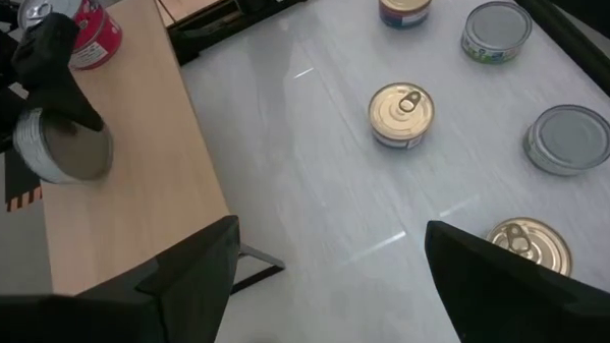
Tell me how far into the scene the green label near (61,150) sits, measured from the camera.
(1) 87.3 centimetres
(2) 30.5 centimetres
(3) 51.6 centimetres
(2) 30.5 centimetres
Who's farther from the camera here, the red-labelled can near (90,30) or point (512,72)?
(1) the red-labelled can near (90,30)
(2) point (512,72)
(2) point (512,72)
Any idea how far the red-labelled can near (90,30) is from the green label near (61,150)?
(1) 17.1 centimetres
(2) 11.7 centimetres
(1) 17.1 centimetres
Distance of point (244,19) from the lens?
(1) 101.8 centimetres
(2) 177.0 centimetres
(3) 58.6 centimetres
(3) 58.6 centimetres
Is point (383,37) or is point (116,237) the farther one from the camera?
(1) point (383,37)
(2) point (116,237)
(1) point (383,37)
